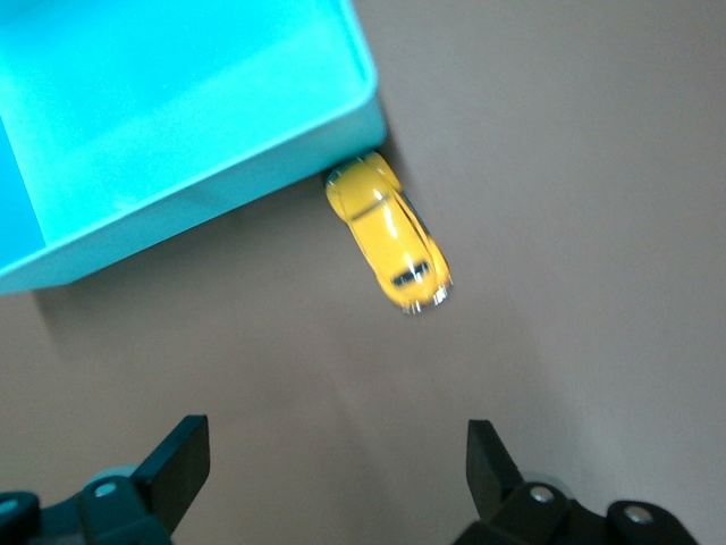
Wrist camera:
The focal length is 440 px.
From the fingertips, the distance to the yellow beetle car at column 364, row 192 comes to 178 millimeters.
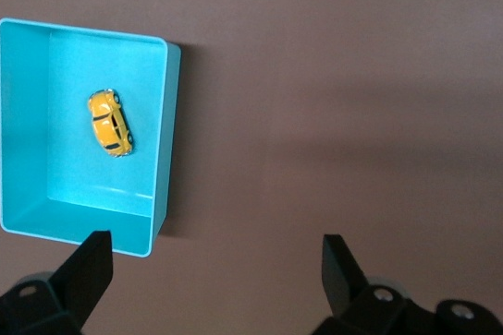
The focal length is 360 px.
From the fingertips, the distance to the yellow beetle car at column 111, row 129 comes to 449 millimeters.
